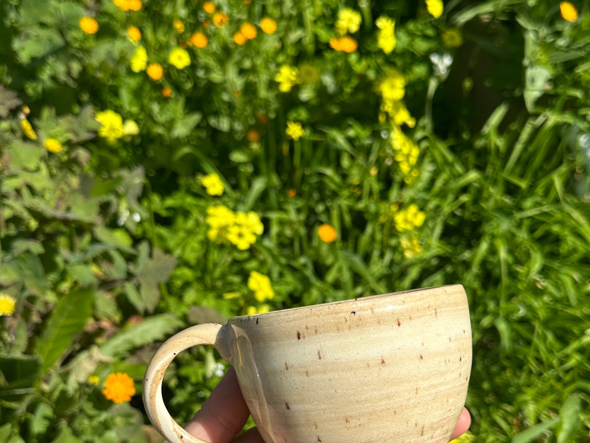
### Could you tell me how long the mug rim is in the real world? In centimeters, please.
9

